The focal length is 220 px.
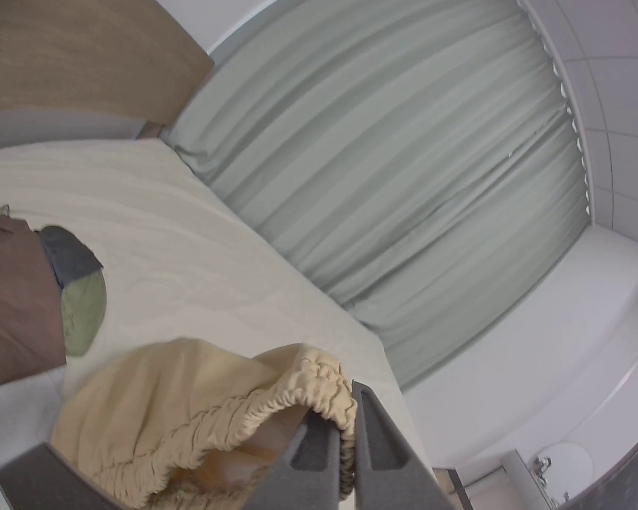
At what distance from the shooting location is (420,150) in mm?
1096

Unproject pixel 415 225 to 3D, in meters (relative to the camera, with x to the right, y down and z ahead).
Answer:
(0.591, -0.190, 1.274)

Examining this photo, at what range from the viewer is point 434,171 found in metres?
1.15

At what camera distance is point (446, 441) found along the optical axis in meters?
1.32

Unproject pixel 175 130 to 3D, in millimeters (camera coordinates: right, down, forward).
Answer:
(-725, -628, 928)

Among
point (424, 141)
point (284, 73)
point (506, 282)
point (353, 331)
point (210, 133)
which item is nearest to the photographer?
point (284, 73)

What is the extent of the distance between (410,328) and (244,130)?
1.74 m

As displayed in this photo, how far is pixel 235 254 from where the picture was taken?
2.884 ft

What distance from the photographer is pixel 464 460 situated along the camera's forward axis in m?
1.21

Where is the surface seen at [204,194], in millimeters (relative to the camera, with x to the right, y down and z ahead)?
(-562, -302, 1010)

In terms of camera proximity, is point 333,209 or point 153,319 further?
point 333,209

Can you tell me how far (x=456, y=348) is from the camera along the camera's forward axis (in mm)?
1670

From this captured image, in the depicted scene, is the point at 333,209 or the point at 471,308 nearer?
the point at 333,209

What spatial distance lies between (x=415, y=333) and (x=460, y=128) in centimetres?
151.5

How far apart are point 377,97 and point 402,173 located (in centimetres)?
43.5

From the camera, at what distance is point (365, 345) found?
4.232 feet

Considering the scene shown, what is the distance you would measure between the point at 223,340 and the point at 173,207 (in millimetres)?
535

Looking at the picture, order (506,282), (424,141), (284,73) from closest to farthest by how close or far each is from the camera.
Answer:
(284,73), (424,141), (506,282)

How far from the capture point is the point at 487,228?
1.26 meters

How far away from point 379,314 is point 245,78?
1.63 meters

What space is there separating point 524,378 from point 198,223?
2.52 meters

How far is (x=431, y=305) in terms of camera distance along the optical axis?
1.49 m

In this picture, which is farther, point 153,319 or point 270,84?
point 270,84
